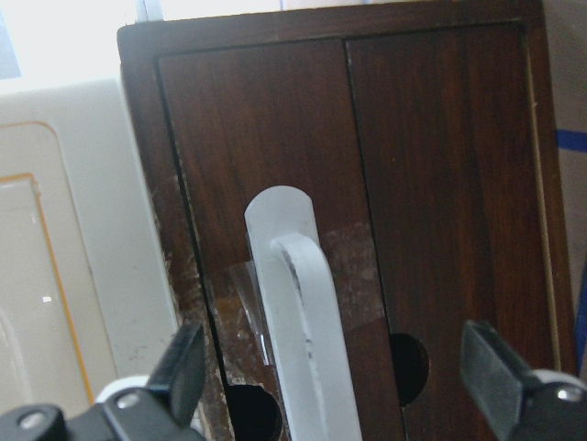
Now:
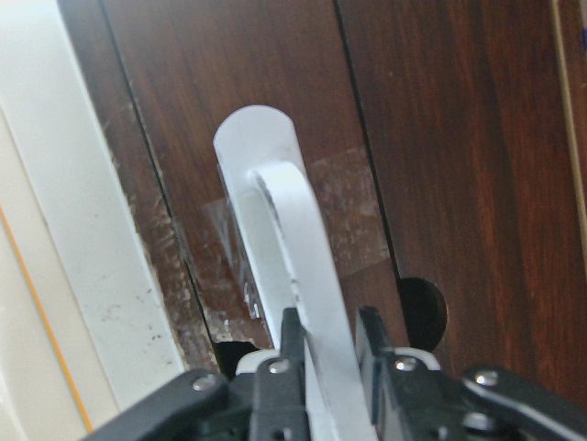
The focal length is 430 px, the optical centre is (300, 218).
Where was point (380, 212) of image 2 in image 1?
[378, 277]
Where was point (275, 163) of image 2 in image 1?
[296, 236]
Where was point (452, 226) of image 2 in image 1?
[438, 290]
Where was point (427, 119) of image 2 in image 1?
[422, 199]
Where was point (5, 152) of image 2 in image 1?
[66, 213]
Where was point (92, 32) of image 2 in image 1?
[150, 118]
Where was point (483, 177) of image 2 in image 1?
[467, 250]
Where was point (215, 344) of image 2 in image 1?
[228, 387]
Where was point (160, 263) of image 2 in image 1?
[186, 311]
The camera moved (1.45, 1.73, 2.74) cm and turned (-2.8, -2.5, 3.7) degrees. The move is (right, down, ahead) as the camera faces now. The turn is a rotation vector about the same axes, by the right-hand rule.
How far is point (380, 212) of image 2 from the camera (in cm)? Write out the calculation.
In image 1: (378, 277)
Lens distortion: small
Without the rotation = (378, 277) rotated by (2.8, 2.5, -3.7) degrees = (400, 250)
Shift in y = 250 - 212 = 38 px
Pixels from centre = 250 - 218 = 32 px
Depth = (focal length * move down - pixels from centre * move ahead) / shift = (430 * 1.73 - 32 * 2.74) / 38 = (743.9 - 87.68) / 38 = 656.22 / 38 = 17.3 cm
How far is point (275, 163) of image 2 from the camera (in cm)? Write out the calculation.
In image 1: (296, 236)
Lens distortion: small
Without the rotation = (296, 236) rotated by (2.8, 2.5, -3.7) degrees = (315, 215)
Shift in y = 215 - 163 = 52 px
Pixels from centre = 215 - 218 = -3 px
Depth = (focal length * move down - pixels from centre * move ahead) / shift = (430 * 1.73 - (-3) * 2.74) / 52 = (743.9 - (-8.22)) / 52 = 752.12 / 52 = 14.5 cm
